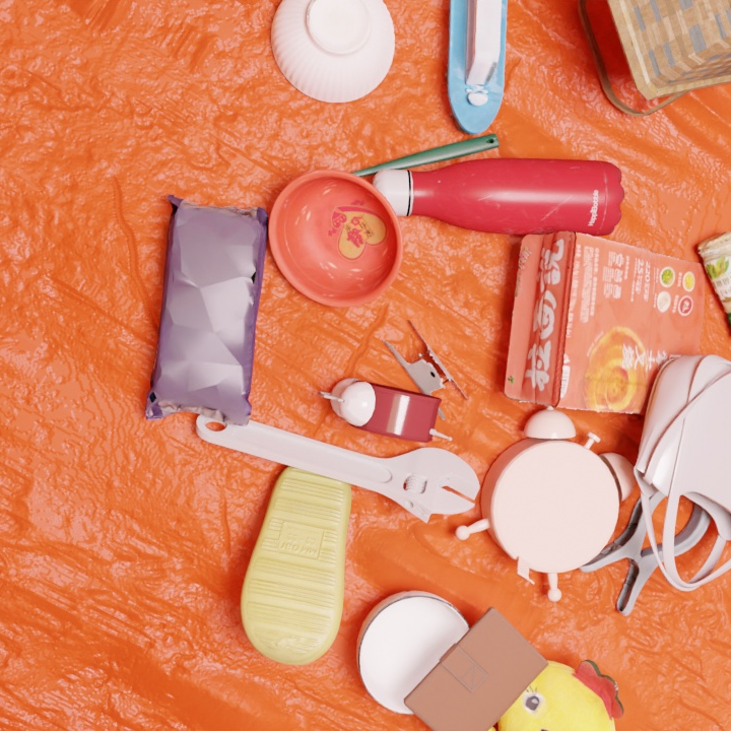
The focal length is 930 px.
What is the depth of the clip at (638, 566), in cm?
96.9
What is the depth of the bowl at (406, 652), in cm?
90.1
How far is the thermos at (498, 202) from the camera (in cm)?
89.6
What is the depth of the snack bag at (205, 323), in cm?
85.3
